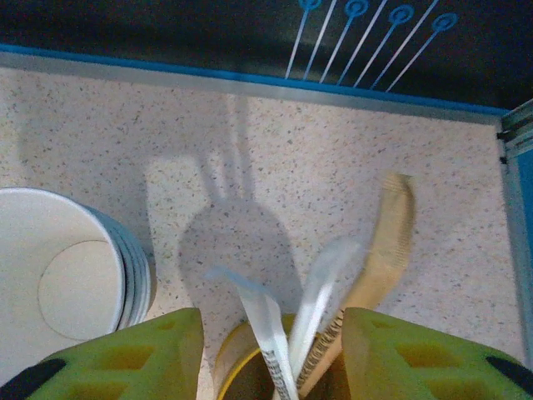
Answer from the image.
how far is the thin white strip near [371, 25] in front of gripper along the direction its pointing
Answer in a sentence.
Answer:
Ignoring sideways offset, the thin white strip near [371, 25] is ahead of the fingertips along the approach axis by 9.3 inches.
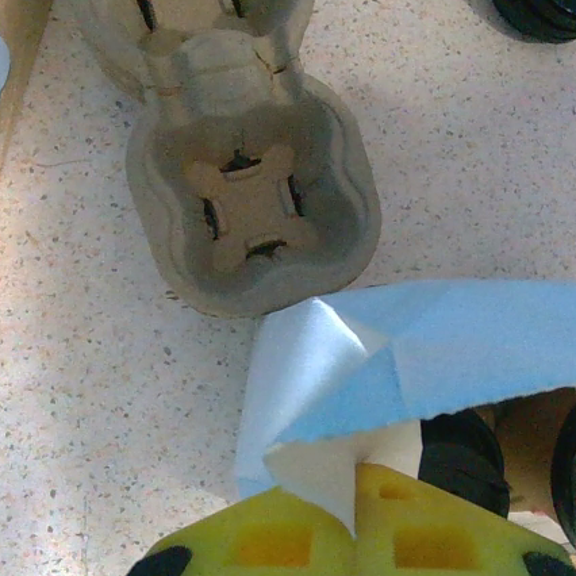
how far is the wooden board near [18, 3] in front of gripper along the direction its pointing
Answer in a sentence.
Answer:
Ignoring sideways offset, the wooden board near [18, 3] is ahead of the fingertips along the approach axis by 8.4 inches.
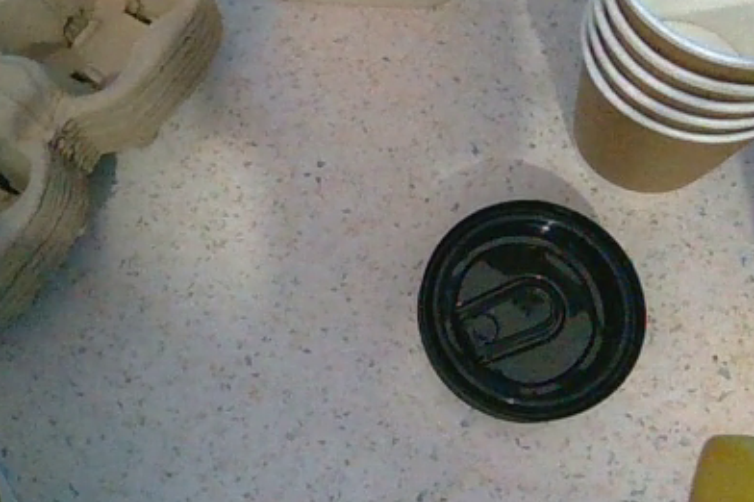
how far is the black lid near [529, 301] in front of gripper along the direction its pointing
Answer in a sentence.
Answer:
Ignoring sideways offset, the black lid near [529, 301] is ahead of the fingertips along the approach axis by 7.9 inches.
